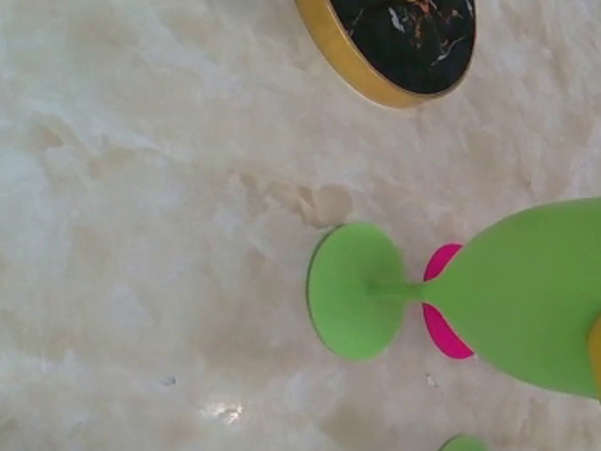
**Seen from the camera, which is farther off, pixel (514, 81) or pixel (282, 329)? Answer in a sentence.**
Pixel (514, 81) is further.

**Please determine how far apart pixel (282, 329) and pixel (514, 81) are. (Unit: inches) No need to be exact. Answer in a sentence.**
It's about 12 inches.

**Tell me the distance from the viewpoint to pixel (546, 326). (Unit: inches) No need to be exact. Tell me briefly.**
9 inches or so.

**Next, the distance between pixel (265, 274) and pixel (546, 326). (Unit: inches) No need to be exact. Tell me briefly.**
About 6 inches.

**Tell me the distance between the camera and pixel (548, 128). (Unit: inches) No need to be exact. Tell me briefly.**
Close to 21 inches.

